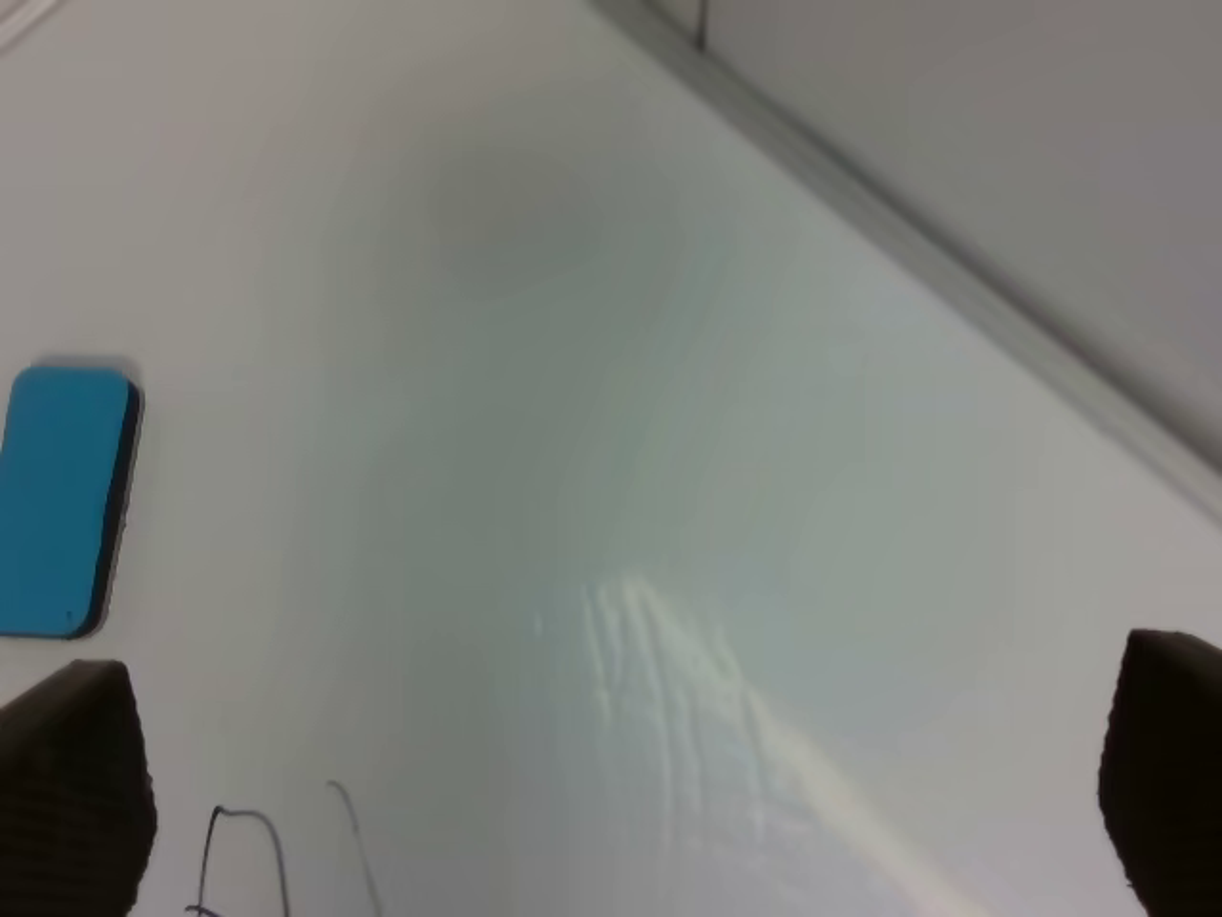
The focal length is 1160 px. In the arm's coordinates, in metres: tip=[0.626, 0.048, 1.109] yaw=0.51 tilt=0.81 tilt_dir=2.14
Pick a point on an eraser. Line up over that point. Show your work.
Eraser: at (67, 503)
Where the gripper would land: (643, 904)
Offset right in the image ≈ -0.230 m
Offset up in the image ≈ 0.154 m
Image right, in the arm's axes = (cos(yaw), sin(yaw)) = (cos(0.51), sin(0.51)) = (0.873, 0.488)
Image up, in the arm's axes = (-sin(yaw), cos(yaw)) = (-0.488, 0.873)
Move = offset right × image right + offset up × image up = -0.230 × (0.873, 0.488) + 0.154 × (-0.488, 0.873) = (-0.276, 0.022) m
New position = tip + move = (0.626, 0.048) + (-0.276, 0.022) = (0.350, 0.070) m
Length of the move = √((-0.276)² + 0.022²) = 0.277 m
Lined up before the move (within 0.02 m)? 0.277 ≥ 0.02, so no
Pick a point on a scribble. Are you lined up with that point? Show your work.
Scribble: at (281, 849)
Where the gripper would land: (643, 904)
Offset right in the image ≈ -0.134 m
Offset up in the image ≈ 0.021 m
Image right, in the arm's axes = (cos(yaw), sin(yaw)) = (cos(0.51), sin(0.51)) = (0.873, 0.488)
Image up, in the arm's axes = (-sin(yaw), cos(yaw)) = (-0.488, 0.873)
Move = offset right × image right + offset up × image up = -0.134 × (0.873, 0.488) + 0.021 × (-0.488, 0.873) = (-0.127, -0.047) m
New position = tip + move = (0.626, 0.048) + (-0.127, -0.047) = (0.499, 0.001) m
Length of the move = √((-0.127)² + (-0.047)²) = 0.135 m
Lined up (within 0.02 m)? 0.135 ≥ 0.02, so no
